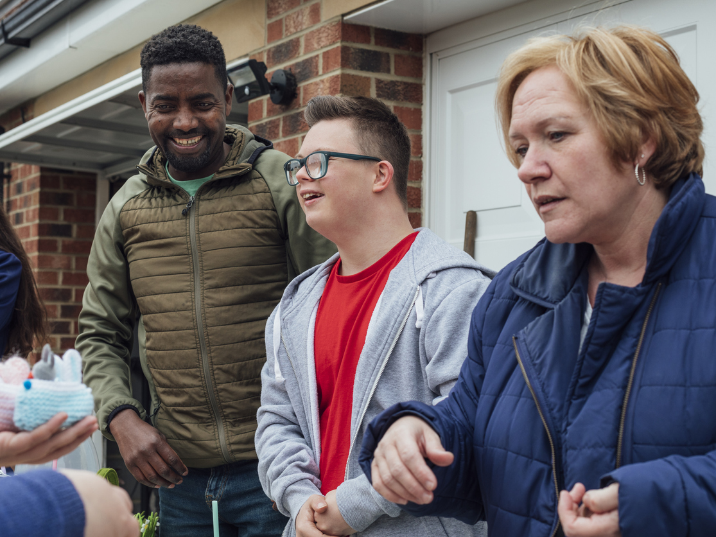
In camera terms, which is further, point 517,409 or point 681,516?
point 517,409

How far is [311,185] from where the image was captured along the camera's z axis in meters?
2.02

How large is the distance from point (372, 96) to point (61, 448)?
2301 mm

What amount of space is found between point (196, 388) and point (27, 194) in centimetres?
421

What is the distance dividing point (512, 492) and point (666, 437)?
1.03 ft

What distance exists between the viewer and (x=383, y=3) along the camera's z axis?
295 cm

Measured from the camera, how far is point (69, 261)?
568cm

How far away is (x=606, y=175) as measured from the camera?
1365 mm

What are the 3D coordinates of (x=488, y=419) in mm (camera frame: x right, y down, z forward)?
(253, 292, 1471)

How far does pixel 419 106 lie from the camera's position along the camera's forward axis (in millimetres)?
3319

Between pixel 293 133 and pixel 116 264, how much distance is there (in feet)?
3.77

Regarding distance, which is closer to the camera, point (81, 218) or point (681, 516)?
point (681, 516)

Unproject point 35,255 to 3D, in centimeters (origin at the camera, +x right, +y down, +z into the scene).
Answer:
(-241, -9, 561)

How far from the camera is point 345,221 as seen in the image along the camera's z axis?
1997 millimetres

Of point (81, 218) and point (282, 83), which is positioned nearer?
point (282, 83)

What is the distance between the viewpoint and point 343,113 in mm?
2113

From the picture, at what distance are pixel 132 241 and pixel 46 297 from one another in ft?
11.6

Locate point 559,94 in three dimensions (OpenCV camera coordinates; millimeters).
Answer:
(372, -322, 1408)

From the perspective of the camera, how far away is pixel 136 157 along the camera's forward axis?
527 centimetres

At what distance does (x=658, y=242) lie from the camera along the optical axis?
1.27 m

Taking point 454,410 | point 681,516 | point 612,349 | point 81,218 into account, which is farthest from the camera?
point 81,218

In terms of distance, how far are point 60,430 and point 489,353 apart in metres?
0.83

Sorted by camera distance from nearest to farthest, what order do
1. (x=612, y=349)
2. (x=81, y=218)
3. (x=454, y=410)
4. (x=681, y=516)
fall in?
(x=681, y=516) < (x=612, y=349) < (x=454, y=410) < (x=81, y=218)
